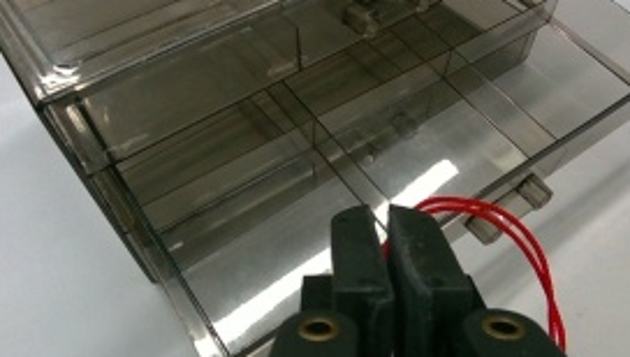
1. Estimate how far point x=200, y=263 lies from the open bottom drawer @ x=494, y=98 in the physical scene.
0.180 m.
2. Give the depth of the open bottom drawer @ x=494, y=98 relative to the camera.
0.278 m.
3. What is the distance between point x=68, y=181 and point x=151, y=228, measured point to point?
0.123 m.
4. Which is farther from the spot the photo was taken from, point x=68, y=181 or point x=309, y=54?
Point x=68, y=181.
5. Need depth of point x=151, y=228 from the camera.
0.159 m.
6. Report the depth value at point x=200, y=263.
0.223 m.
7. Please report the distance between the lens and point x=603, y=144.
0.263 m.
